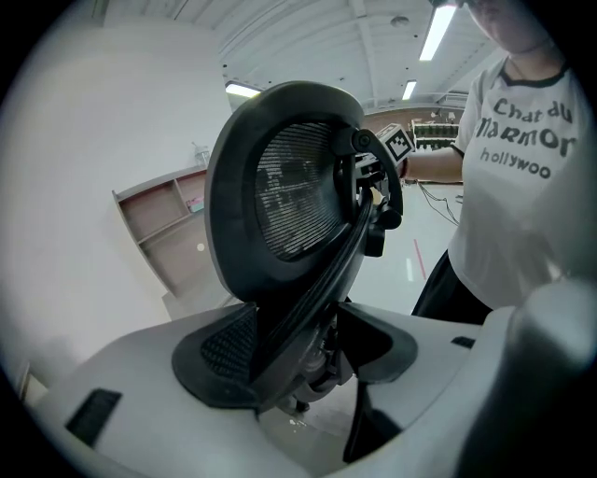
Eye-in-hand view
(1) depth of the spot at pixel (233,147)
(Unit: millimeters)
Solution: 88
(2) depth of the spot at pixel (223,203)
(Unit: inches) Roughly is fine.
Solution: 4
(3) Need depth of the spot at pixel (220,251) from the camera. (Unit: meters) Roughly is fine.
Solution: 0.10
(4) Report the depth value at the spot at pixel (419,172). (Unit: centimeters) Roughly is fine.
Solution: 26
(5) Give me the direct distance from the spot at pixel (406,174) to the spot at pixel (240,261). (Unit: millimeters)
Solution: 409
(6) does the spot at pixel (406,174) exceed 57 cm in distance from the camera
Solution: No.
